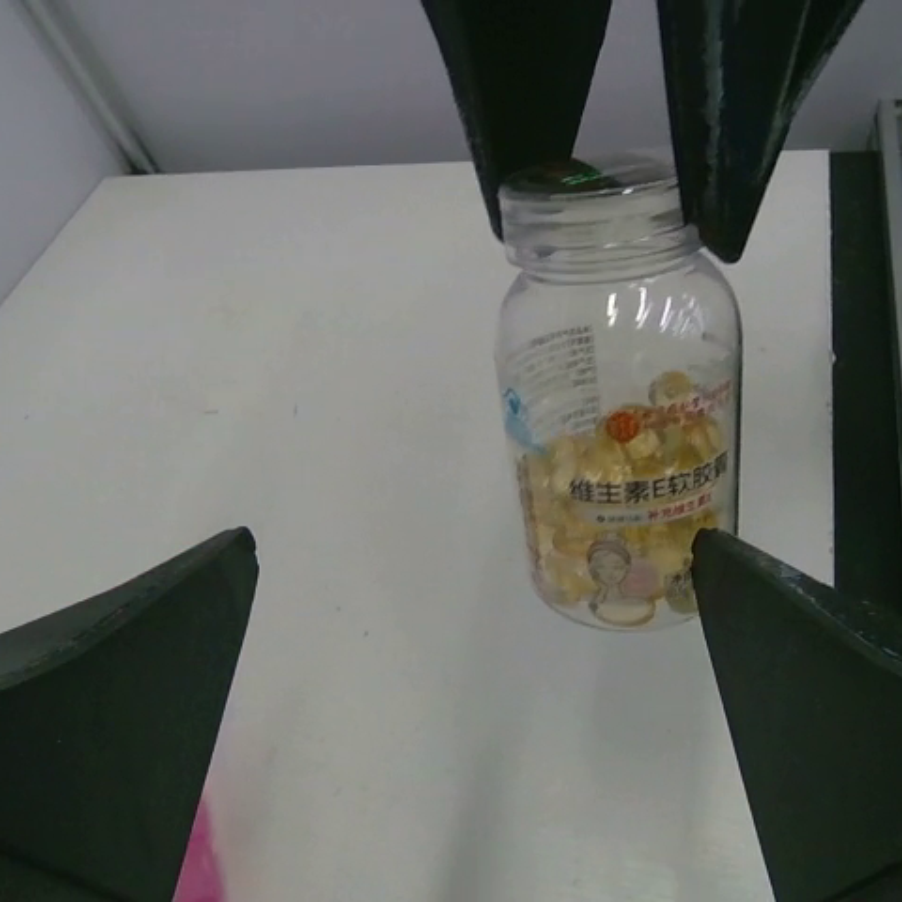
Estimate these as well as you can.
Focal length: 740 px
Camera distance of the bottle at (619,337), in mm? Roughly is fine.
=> 134 mm
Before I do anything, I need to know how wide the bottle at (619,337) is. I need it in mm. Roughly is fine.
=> 46 mm
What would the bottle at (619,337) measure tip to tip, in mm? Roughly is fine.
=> 95 mm
